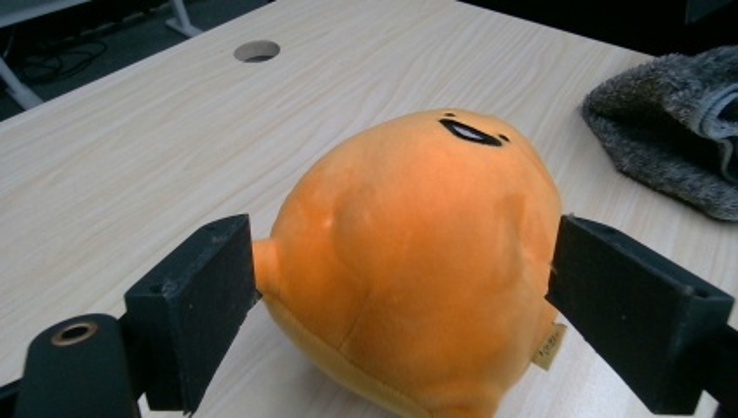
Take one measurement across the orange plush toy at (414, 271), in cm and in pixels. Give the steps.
Actual size ≈ 12.0 cm
Endpoints: (337, 378), (516, 131)
Apparent size = √((516 - 337)² + (378 - 131)²) = 305 px
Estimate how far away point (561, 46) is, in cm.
41.3
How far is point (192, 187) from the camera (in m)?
0.281
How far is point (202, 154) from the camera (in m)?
0.304
